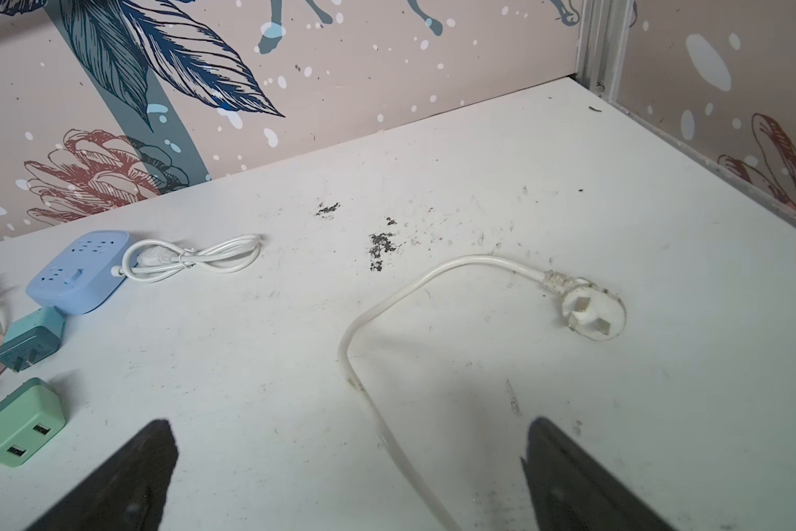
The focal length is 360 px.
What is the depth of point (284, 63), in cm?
47.9
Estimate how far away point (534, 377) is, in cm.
21.9
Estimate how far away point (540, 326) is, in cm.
24.1
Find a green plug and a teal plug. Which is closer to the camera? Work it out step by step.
Green plug: at (25, 419), depth ~ 26.7 cm
Teal plug: at (32, 339), depth ~ 33.4 cm
Depths: 26.7 < 33.4
Answer: green plug
